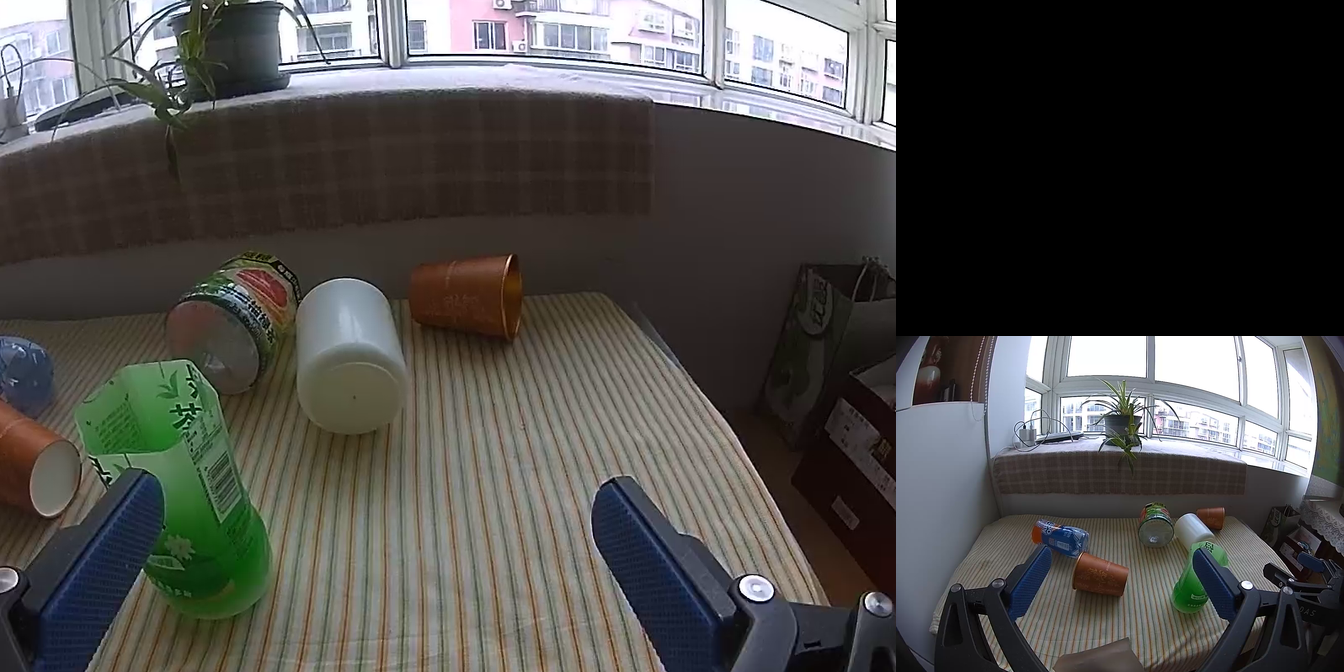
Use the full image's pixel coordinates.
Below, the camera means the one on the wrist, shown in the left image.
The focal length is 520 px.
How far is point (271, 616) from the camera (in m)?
0.22
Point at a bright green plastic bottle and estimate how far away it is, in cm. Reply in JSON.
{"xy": [180, 478], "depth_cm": 17.5}
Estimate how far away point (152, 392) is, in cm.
21.7
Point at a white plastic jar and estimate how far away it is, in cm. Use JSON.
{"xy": [347, 356], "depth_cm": 30.6}
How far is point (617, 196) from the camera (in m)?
0.49
